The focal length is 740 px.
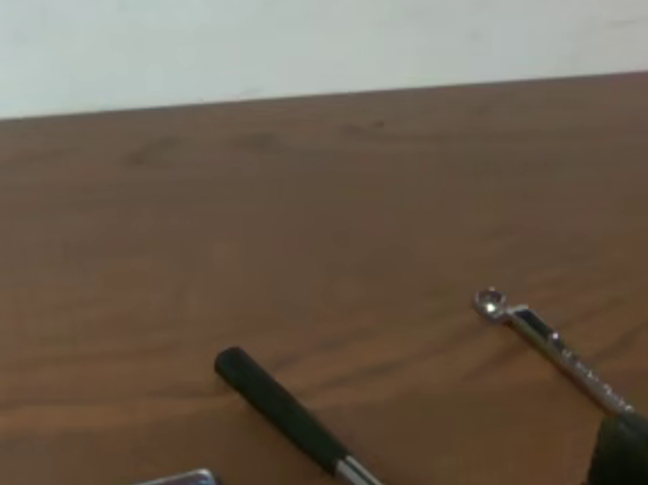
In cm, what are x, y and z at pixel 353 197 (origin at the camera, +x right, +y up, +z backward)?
(1.8, 3.0, -49.1)

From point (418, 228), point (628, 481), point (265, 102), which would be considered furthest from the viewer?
point (265, 102)

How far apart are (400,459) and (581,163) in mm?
309

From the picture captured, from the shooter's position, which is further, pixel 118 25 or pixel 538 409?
pixel 118 25

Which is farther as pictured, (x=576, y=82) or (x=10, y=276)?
(x=576, y=82)

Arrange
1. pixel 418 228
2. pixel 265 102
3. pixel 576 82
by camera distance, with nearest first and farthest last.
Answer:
pixel 418 228 < pixel 265 102 < pixel 576 82

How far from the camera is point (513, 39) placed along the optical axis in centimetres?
64.1

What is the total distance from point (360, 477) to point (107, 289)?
0.594 feet

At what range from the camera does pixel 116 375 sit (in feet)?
1.129

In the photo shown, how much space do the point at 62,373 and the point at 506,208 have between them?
0.294 meters

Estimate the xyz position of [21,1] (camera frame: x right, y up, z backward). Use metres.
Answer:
(-0.227, 0.181, -0.518)

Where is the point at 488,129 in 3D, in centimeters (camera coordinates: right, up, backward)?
(12.6, 8.8, -58.5)

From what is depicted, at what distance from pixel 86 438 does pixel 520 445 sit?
0.185m

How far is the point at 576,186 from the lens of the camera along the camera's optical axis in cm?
51.3

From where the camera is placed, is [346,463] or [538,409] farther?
[538,409]

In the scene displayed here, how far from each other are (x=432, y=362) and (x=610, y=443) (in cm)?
27.1

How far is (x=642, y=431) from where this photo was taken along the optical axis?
9.1cm

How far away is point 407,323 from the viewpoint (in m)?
0.387

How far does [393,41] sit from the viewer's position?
61.5 cm

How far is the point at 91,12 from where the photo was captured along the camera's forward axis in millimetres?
537

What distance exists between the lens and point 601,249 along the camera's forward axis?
0.451m

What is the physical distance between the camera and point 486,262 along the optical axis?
1.428 feet

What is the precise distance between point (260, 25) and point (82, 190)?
0.202 metres
